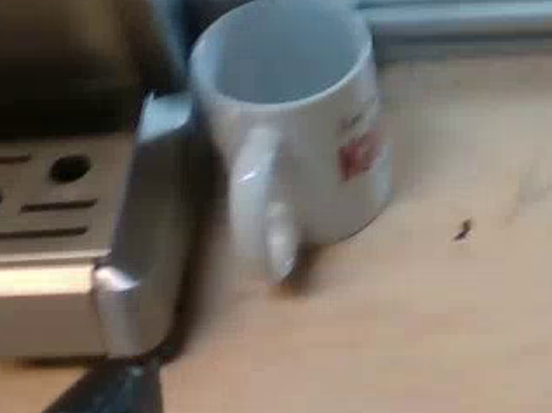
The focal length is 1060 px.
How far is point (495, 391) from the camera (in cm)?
45.4
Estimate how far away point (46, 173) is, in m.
0.49
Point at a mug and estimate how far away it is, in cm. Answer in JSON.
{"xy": [298, 135], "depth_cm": 46.4}
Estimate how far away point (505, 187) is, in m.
0.54
